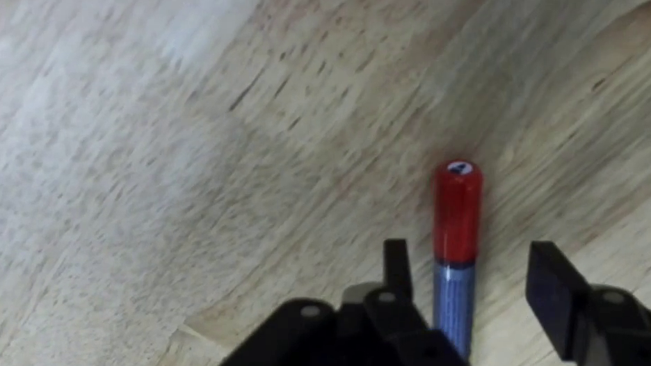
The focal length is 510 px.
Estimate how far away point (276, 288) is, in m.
0.220
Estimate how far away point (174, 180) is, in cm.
18.5
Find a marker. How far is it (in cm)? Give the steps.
Pixel: (455, 179)
Opposite edges: (434, 257), (475, 260)
Apparent size = √((475 − 434)² + (260 − 257)²) = 41 px
Actual size ≈ 1.6 cm
Depth = focal length × actual size ÷ apparent size = 510 × 1.6 ÷ 41 = 19.9 cm
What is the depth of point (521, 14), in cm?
16.4
